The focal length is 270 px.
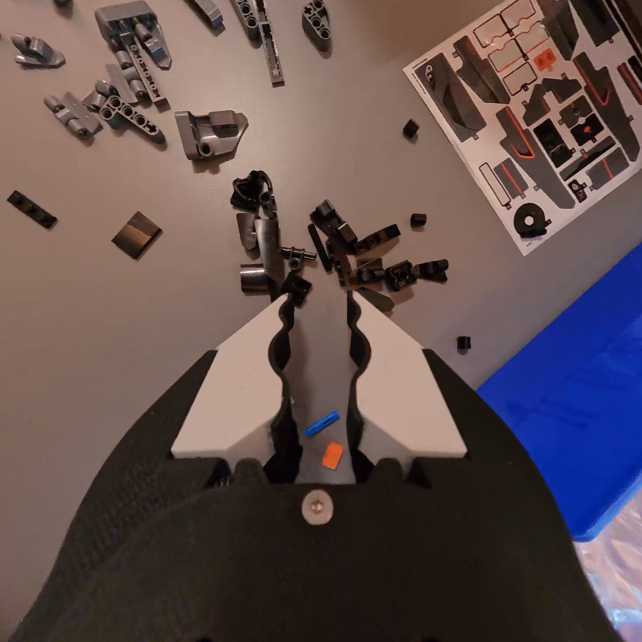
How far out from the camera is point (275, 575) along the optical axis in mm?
42

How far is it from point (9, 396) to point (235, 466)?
0.610 feet

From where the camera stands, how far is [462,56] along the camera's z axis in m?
0.18

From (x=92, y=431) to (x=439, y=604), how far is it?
19.8cm

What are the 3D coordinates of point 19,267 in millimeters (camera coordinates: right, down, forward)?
(-175, -31, 157)

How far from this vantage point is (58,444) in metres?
0.16

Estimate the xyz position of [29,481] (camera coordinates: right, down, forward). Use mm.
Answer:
(-171, 94, 158)

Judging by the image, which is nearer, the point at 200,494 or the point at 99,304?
the point at 200,494

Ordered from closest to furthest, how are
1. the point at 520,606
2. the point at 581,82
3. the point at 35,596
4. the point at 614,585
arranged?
the point at 520,606
the point at 614,585
the point at 35,596
the point at 581,82

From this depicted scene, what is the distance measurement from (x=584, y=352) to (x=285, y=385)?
6.33 inches

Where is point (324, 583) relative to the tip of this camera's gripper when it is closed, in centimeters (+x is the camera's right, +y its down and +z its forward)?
(0.0, 5.5, -11.2)

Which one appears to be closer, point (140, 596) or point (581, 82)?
point (140, 596)

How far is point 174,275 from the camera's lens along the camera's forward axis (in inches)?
6.54

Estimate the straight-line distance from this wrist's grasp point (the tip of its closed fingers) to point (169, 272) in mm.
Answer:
96

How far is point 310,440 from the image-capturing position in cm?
17.5

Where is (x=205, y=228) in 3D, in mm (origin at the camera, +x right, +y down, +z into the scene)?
(-72, -58, 168)

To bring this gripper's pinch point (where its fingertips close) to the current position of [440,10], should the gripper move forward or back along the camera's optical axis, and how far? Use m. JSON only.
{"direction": "forward", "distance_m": 0.027}

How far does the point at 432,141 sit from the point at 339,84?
0.07 meters

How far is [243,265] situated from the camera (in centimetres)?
16.7

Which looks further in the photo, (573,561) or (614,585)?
(614,585)

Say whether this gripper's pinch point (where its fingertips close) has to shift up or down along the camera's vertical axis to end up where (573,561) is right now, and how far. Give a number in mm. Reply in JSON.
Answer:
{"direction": "down", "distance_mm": 56}

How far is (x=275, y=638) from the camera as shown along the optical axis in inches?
1.43

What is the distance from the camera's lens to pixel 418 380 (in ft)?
0.27

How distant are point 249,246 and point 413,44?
17.4 centimetres

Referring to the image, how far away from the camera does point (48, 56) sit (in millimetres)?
155

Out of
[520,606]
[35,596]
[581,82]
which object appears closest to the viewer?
[520,606]

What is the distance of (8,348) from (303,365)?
6.75 inches
